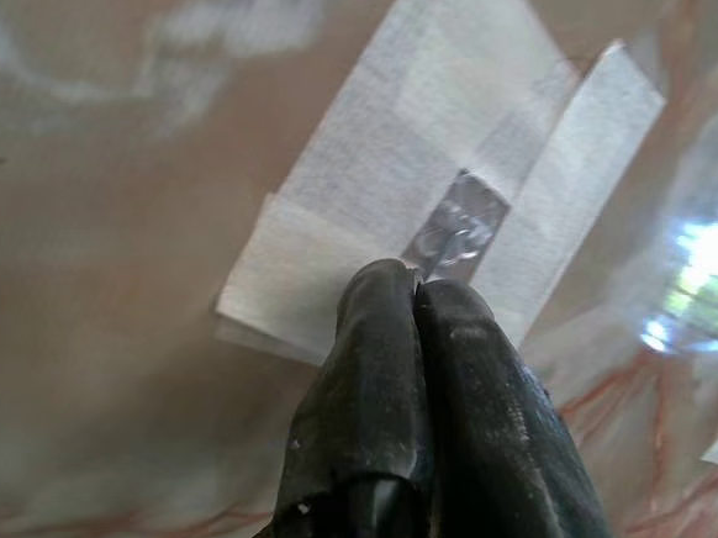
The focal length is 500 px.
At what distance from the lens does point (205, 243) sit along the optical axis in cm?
9.0

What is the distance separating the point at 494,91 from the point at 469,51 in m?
0.011

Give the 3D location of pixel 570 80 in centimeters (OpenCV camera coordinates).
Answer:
(4.7, -4.2, 10.9)

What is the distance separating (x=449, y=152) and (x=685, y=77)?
7.2cm

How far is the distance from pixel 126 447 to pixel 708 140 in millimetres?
171

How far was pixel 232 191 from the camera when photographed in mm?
88

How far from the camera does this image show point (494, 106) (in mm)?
103

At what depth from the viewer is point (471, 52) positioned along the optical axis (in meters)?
0.095

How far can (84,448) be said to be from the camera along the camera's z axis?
0.323 ft

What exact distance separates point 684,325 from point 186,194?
0.634 ft

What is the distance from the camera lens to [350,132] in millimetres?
92

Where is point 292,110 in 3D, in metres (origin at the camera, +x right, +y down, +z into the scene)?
(-0.011, -0.027, 0.086)

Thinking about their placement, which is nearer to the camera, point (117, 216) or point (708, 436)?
point (117, 216)

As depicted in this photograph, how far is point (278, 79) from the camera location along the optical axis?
0.082m

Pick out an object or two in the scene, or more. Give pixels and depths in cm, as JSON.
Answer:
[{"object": "taped hook", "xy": [462, 225], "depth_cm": 11.5}]

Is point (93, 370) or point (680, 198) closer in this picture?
point (93, 370)

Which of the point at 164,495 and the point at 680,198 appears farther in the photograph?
the point at 680,198

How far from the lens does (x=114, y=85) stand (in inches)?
2.85
